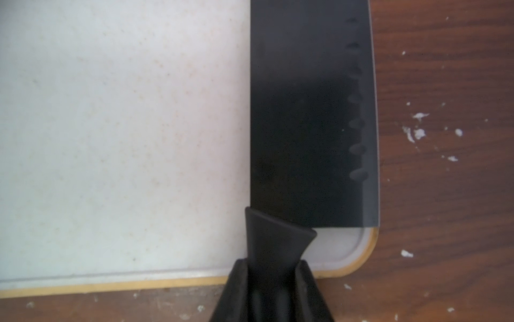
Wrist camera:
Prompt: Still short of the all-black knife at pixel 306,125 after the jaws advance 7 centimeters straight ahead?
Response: No.

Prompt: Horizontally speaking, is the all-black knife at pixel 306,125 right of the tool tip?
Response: Yes.

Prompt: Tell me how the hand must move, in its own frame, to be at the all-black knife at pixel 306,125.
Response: 2.3 centimeters to the right; 6.0 centimeters up; 3.3 centimeters forward.

